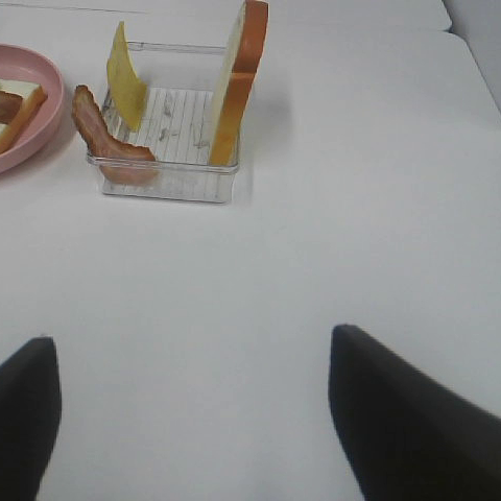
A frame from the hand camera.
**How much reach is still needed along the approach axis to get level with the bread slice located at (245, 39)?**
roughly 33.5cm

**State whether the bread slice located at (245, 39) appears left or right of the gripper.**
right

